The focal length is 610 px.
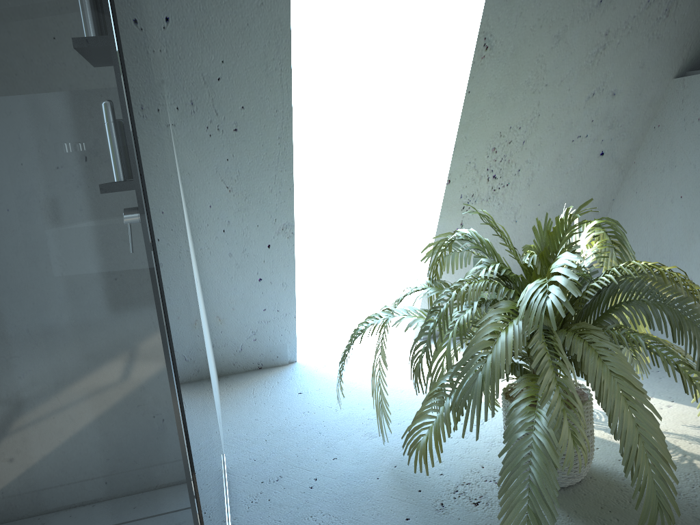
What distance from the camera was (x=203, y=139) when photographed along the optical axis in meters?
2.14

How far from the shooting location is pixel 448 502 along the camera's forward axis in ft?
6.08

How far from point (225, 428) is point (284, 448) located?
364mm

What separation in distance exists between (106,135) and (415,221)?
236cm

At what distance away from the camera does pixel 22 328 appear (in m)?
0.72

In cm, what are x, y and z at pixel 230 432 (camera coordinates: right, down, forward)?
(-49, 70, 251)

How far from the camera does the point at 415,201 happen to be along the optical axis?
119 inches

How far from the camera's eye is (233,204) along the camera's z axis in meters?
2.38

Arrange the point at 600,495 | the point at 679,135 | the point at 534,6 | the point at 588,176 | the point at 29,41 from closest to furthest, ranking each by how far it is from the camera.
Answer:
the point at 29,41, the point at 600,495, the point at 534,6, the point at 679,135, the point at 588,176

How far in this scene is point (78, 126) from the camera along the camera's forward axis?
0.76 m

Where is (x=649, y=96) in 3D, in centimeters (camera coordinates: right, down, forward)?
(126, -70, 255)

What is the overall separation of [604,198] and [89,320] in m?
2.71

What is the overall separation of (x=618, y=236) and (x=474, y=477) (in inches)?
35.6

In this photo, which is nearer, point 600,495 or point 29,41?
point 29,41

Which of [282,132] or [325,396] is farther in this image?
[325,396]

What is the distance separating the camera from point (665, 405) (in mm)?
2319

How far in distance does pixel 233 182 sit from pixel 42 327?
1619 millimetres

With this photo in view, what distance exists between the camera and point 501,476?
1.39 m

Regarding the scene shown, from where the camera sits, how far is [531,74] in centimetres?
231

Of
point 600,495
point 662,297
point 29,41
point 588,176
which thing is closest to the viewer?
point 29,41

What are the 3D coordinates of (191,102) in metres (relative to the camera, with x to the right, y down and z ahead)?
(-0.53, -0.54, 2.03)

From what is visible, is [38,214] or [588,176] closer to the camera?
[38,214]

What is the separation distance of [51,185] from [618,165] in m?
2.64
